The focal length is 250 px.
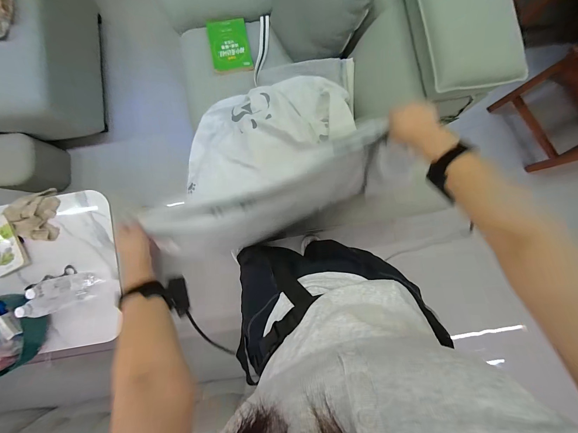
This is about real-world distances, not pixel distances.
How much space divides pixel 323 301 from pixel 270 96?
674 millimetres

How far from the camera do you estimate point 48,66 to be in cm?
106.5

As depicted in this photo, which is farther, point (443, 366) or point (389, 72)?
point (389, 72)

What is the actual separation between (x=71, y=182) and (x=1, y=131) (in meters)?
0.336

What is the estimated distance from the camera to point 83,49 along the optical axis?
1.190m

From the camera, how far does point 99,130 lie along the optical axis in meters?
1.316

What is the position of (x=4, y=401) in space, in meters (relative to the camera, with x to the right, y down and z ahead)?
(-1.286, 0.837, 1.150)

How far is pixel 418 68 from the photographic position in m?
0.687

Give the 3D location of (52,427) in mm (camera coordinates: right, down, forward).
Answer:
(-1096, 980, 1177)

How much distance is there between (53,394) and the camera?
1.264 meters

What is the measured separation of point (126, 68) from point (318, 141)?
3.828ft

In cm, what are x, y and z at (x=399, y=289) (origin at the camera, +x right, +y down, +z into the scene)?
(16.6, 10.9, 38.0)

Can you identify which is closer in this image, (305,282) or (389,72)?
(305,282)

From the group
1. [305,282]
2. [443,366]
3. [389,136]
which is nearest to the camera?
[443,366]

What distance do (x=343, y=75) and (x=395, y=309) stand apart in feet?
2.414

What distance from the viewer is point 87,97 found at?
1.230m

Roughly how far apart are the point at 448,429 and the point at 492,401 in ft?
0.122

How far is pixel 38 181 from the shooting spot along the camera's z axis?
122.2 centimetres

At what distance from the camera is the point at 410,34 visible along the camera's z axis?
2.272 feet

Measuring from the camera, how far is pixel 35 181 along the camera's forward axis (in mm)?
1215

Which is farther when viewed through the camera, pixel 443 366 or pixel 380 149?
pixel 380 149

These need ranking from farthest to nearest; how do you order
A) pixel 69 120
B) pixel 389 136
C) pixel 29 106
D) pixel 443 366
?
1. pixel 69 120
2. pixel 29 106
3. pixel 389 136
4. pixel 443 366

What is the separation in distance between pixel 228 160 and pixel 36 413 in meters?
1.572
